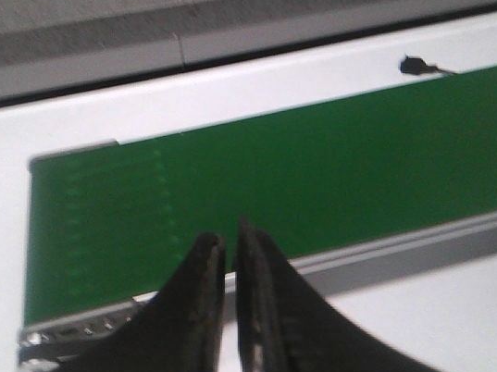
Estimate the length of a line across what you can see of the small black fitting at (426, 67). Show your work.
Real size: about 6.6 cm
Edge pixels: (400, 64), (453, 70)
Apparent size = sqrt((453 - 400)^2 + (70 - 64)^2) = 53 px
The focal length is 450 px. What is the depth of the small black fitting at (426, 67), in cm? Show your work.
Distance = focal length * real size / apparent size = 450 * 6.6 / 53 = 56.0 cm
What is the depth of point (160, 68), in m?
0.582
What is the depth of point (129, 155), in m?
0.403
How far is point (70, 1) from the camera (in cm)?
52.7
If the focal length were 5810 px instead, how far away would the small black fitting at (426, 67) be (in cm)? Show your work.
Distance = focal length * real size / apparent size = 5810 * 6.6 / 53 = 723.5 cm
